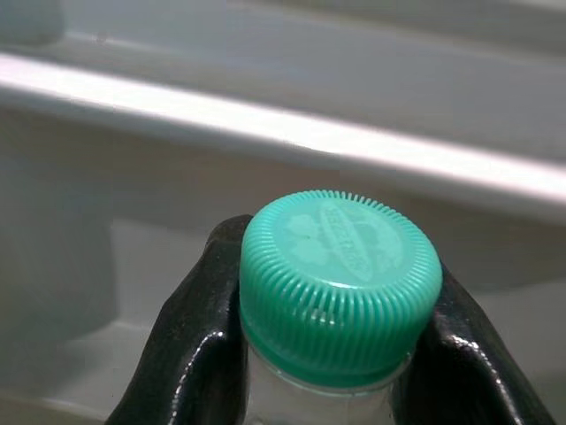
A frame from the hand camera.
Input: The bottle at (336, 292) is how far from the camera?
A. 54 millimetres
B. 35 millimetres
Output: A
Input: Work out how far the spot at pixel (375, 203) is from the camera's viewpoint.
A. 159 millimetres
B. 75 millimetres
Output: B
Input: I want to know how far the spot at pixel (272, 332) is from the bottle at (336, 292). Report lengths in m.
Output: 0.012 metres
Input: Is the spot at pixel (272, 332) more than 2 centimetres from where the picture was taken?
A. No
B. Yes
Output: B
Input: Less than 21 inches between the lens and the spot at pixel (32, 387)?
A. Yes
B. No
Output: A
